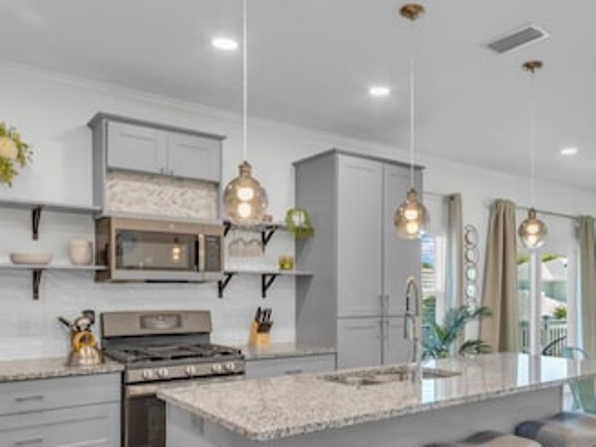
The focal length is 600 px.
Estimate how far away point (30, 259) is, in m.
3.51
